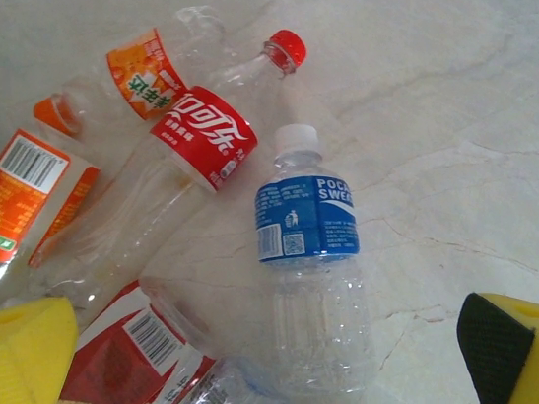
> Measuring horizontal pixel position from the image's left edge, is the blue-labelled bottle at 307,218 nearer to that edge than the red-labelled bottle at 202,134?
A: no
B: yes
A
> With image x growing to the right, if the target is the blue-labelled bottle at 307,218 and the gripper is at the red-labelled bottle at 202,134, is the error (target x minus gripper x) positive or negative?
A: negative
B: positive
B
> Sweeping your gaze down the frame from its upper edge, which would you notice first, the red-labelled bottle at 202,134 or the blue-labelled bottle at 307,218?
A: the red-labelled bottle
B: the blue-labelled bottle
A
